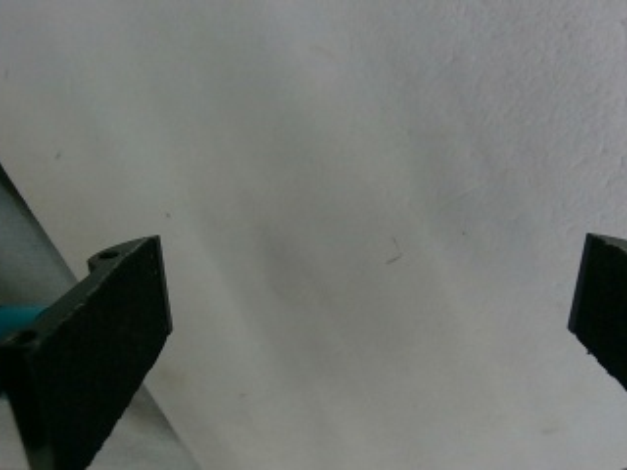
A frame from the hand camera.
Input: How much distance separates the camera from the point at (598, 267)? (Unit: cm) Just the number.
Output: 8.5
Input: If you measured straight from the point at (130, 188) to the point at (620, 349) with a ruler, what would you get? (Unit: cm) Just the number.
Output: 13.2
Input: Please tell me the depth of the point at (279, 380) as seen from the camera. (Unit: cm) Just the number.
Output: 14.6
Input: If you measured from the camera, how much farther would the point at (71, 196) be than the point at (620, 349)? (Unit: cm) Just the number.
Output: 5.5
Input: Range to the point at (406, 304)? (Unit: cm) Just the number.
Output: 13.7
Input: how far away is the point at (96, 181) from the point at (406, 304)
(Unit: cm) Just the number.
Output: 10.5
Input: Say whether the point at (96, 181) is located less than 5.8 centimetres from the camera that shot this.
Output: No
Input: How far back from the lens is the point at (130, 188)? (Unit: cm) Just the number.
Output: 13.3
